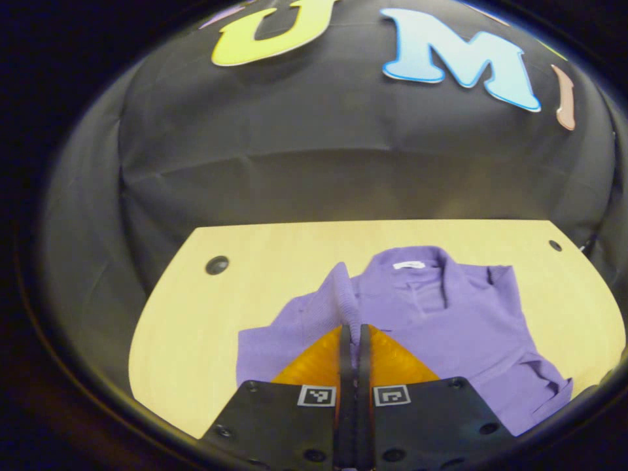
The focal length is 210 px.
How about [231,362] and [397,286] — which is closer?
[231,362]

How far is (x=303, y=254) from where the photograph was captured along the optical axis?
1.323ft

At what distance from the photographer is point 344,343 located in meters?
0.106

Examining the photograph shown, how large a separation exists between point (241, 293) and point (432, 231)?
1.408 ft

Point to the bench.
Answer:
(210,308)

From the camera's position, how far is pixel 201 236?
1.636ft

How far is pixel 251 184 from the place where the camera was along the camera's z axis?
48.2cm

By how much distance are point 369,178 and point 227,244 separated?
36.1 cm

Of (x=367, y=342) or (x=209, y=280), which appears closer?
(x=367, y=342)

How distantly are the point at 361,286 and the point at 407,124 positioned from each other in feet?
1.209

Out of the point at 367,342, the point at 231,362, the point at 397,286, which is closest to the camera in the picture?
the point at 367,342

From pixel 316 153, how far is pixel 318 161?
20mm

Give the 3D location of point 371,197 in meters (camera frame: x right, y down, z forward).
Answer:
(0.129, -0.099, 0.460)

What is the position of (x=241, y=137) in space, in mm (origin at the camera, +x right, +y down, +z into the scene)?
(-178, -251, 414)

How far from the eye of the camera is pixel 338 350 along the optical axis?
0.321 feet

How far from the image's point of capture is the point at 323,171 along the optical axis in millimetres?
437

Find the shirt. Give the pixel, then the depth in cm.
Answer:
(460, 327), 20.2 cm

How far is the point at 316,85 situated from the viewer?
0.322m

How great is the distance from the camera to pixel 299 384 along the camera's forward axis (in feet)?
0.230
